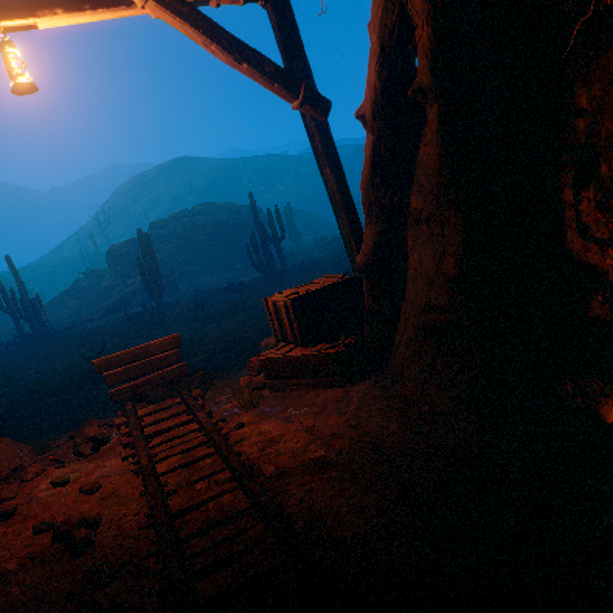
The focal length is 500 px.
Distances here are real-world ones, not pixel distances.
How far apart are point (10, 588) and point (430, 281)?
4.19 meters

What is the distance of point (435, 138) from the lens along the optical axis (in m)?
3.68

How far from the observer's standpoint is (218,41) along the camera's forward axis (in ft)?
17.7

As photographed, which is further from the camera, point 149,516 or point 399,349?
point 399,349

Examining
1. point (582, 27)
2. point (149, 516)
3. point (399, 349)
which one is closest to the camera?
point (582, 27)

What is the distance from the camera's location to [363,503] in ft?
11.0

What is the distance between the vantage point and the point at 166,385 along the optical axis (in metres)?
6.92

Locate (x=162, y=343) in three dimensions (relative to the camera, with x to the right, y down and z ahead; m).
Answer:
(-1.99, 0.56, 6.83)

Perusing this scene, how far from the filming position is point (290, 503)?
351 cm

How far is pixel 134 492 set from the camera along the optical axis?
167 inches

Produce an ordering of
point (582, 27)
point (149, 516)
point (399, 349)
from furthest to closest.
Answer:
point (399, 349), point (149, 516), point (582, 27)

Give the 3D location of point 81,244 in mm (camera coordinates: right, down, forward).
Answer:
(-35894, -9147, 81664)

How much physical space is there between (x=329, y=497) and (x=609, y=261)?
2.51 meters

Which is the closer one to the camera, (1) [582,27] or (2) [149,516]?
(1) [582,27]

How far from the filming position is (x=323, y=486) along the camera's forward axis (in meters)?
3.64

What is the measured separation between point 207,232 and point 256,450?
1243 inches

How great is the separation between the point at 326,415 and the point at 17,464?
153 inches

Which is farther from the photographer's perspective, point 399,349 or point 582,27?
point 399,349

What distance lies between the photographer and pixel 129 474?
15.4 ft

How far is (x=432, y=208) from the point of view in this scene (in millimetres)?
4511

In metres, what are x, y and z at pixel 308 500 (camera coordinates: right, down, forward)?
(0.01, 1.45, 3.50)

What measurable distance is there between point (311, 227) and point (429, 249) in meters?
48.1

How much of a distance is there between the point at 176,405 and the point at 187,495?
2.67 meters
